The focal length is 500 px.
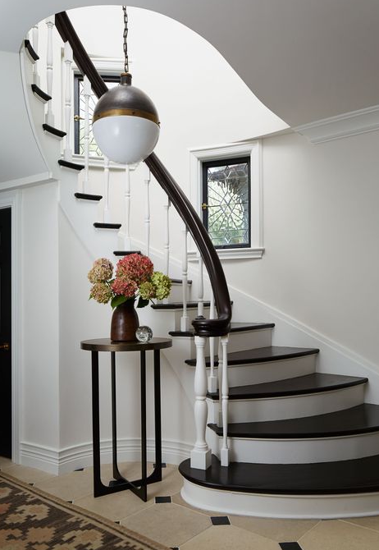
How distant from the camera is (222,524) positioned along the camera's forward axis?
2.50m

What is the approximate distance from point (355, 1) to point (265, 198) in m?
2.01

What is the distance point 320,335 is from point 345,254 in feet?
2.12

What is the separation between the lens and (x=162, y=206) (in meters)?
4.63

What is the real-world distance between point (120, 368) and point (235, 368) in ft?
2.89

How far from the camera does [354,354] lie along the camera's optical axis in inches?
143

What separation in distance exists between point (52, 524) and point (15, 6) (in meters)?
2.47

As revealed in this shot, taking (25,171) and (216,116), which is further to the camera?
(216,116)

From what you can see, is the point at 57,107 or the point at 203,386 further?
the point at 57,107

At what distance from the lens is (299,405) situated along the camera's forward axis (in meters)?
3.08

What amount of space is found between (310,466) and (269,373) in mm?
736

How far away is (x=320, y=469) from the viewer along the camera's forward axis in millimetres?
2699

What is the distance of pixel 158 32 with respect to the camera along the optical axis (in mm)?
4608

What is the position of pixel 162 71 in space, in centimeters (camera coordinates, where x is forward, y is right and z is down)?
(461, -25, -188)

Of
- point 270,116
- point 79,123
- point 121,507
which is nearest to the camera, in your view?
point 121,507

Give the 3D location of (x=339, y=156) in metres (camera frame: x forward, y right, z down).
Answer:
(3.72, 1.12, -0.89)

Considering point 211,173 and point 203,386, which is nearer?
point 203,386

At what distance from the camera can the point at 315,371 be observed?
3783mm

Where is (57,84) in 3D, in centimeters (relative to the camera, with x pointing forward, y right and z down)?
(448, -119, -171)

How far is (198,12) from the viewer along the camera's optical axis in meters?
2.36

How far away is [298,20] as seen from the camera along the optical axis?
2408 mm

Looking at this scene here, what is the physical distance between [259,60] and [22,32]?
4.14 ft

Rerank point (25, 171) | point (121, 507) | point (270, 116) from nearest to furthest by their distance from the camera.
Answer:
point (121, 507) < point (25, 171) < point (270, 116)
